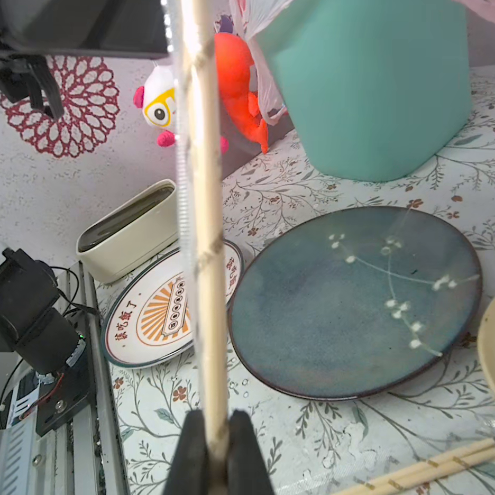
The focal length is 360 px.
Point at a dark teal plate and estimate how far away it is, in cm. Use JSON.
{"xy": [358, 296], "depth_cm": 32.1}
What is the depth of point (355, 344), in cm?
28.3
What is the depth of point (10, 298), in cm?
38.3
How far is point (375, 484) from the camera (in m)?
0.212
